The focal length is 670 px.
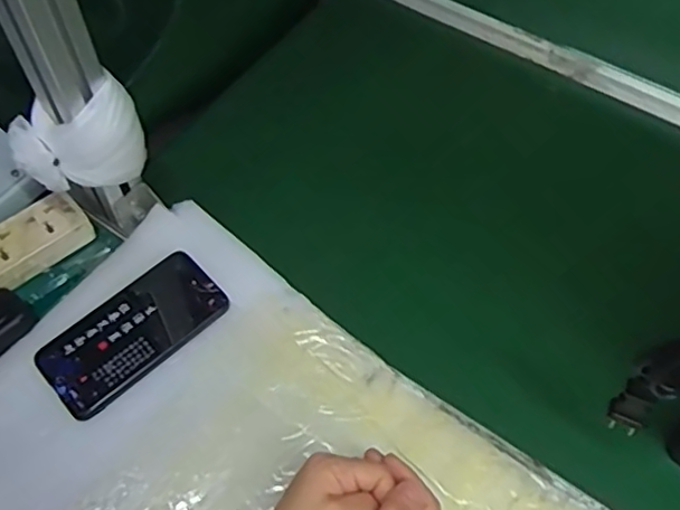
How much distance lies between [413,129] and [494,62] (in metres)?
0.11

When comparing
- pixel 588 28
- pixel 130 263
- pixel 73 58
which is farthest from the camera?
pixel 588 28

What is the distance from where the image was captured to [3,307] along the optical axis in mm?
561

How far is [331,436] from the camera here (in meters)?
0.53

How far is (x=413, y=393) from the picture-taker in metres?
0.55

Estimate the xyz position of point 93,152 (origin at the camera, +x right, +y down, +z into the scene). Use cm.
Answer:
(-19.4, -8.1, 51.8)

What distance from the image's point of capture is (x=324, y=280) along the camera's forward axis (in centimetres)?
80.4

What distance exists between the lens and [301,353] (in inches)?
22.16

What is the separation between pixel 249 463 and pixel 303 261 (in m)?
0.32

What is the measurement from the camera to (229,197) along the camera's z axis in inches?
29.44

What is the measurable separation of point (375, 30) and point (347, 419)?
1.490 feet

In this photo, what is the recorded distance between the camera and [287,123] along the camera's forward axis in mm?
748

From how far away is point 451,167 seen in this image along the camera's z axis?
0.78 m

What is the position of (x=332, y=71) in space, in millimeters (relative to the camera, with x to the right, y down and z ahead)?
(-9, -208, 759)

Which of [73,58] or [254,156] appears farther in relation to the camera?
[254,156]

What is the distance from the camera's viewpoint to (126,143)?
1.759ft

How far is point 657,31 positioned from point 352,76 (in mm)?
470

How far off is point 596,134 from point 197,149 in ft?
1.45

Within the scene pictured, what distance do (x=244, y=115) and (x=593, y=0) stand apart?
0.55 metres

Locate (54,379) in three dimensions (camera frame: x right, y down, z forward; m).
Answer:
(-0.233, 0.102, 0.534)

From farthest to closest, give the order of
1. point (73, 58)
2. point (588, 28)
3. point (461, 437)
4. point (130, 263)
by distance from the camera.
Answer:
point (588, 28) > point (130, 263) > point (461, 437) > point (73, 58)

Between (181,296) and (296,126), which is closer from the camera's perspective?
(181,296)

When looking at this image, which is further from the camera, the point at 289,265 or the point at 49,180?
the point at 289,265
